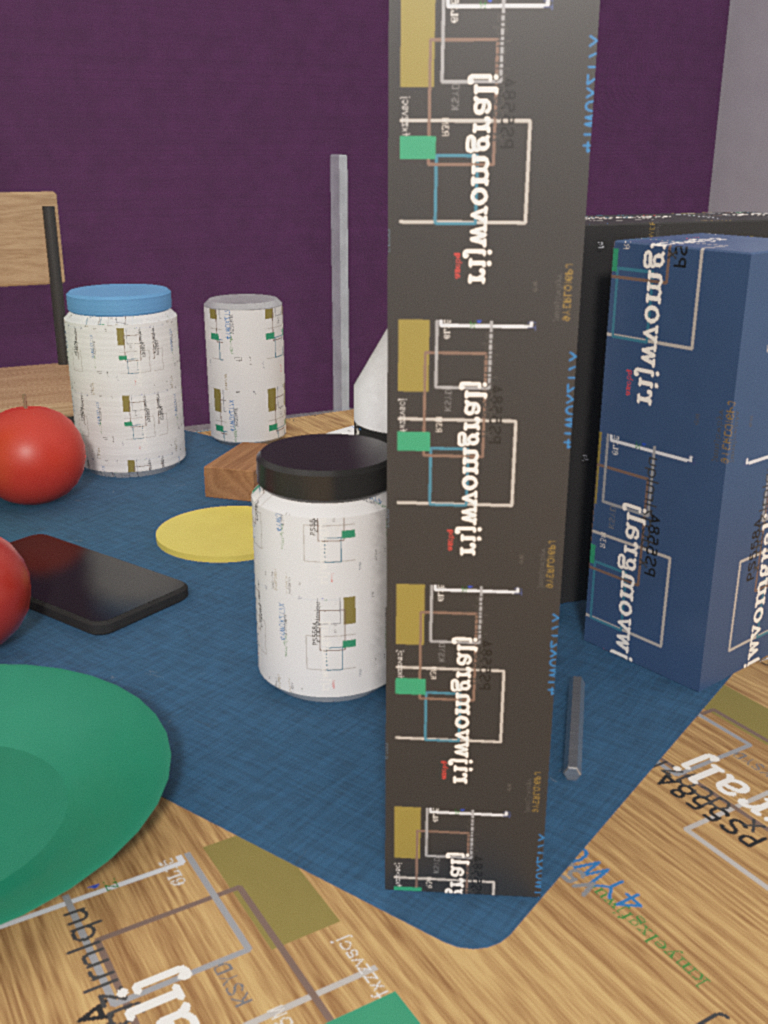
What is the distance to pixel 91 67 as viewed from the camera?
3.201 metres

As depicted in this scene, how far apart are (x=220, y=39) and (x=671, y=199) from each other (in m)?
1.978

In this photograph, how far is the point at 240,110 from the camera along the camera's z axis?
135.14 inches

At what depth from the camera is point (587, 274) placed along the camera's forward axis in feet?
1.732

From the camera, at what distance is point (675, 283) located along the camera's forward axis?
0.457 meters

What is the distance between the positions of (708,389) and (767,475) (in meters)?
0.058

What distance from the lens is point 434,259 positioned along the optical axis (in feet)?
0.950

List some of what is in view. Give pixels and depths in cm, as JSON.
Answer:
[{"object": "coaster", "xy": [209, 535], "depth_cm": 68.0}]

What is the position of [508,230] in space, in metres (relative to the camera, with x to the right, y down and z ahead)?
(0.034, -0.078, 0.286)

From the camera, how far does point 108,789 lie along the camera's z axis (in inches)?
15.81

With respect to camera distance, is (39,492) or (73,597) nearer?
(73,597)

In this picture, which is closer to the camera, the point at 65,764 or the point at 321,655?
the point at 65,764

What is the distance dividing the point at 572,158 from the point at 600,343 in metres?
0.273

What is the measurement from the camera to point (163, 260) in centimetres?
347.5

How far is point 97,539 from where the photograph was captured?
2.243 ft

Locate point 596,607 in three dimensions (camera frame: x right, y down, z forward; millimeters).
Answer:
(110, 49, 534)

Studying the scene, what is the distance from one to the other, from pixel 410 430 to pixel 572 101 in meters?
0.100

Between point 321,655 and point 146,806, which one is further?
point 321,655
